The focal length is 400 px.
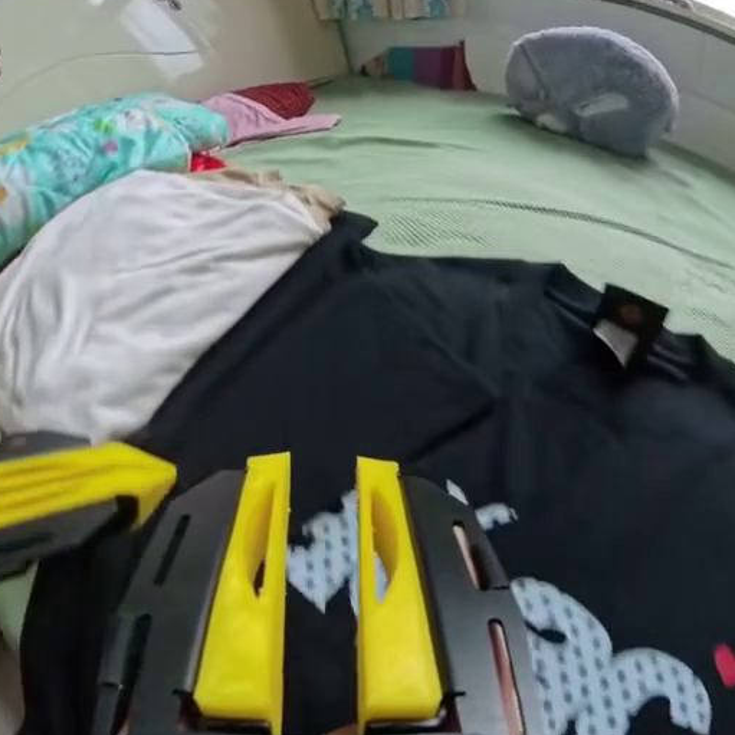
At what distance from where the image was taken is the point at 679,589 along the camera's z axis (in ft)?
0.534

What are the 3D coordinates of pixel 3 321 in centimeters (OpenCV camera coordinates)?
(-30.6, -6.2, 26.1)

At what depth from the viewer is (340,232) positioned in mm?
381

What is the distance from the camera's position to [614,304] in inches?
10.93

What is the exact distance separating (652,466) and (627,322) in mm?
112

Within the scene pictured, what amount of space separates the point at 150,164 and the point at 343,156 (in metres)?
0.327

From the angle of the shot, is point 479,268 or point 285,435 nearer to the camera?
point 285,435

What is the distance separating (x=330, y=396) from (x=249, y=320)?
93mm

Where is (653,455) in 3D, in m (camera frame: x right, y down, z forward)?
(0.191, 0.046, 0.226)

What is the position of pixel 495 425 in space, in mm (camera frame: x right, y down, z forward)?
(83, 34, 252)

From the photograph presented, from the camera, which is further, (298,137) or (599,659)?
(298,137)

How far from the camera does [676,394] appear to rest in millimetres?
261

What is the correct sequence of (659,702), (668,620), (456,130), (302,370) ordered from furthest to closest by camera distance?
(456,130)
(302,370)
(668,620)
(659,702)

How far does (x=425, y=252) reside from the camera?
1.328ft

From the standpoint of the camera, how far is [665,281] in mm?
371

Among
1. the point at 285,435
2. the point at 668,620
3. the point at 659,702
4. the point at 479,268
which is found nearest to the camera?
the point at 659,702

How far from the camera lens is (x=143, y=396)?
0.800 ft

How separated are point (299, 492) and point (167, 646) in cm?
18.0

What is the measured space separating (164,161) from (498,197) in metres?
0.485

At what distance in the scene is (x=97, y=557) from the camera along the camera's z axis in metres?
0.191

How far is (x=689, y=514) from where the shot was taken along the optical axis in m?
0.193

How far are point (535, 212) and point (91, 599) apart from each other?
0.583 meters

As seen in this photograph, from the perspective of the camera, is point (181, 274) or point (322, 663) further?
point (181, 274)
